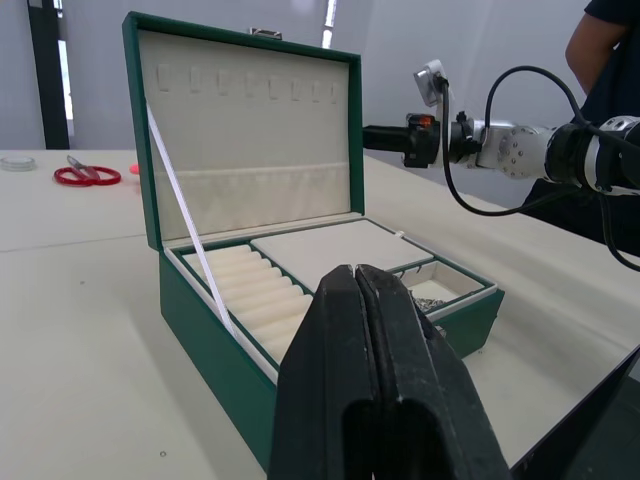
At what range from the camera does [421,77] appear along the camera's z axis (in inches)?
16.50

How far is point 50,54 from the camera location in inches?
37.32

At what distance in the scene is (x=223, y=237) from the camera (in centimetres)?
32.9

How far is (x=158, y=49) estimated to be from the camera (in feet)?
0.940

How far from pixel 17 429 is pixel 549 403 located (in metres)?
0.349

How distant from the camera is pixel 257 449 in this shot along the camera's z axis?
0.216 m

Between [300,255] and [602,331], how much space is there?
1.071ft

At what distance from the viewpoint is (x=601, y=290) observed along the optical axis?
49.1cm

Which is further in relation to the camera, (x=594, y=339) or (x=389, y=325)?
(x=594, y=339)

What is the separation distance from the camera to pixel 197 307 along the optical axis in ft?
0.820

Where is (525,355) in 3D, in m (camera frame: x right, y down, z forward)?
(0.181, 0.105, 0.347)

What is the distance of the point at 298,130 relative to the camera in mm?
375

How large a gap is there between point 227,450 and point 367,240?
207 mm

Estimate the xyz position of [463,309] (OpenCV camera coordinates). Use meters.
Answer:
(0.100, 0.051, 0.276)

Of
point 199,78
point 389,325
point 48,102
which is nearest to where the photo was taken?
point 389,325

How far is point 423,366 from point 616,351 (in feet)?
1.371

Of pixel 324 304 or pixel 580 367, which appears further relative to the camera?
pixel 580 367

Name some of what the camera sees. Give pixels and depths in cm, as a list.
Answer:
- box (230, 350): 22.1 cm
- person (611, 39): 83.8 cm
